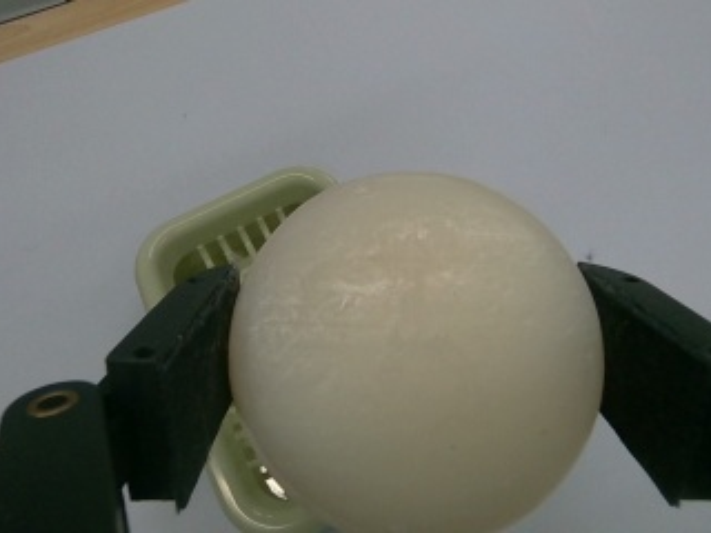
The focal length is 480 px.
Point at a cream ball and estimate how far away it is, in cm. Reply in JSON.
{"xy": [418, 354], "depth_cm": 7.2}
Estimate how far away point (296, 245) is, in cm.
8.2
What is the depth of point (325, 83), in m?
0.259
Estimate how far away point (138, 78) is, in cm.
26.8
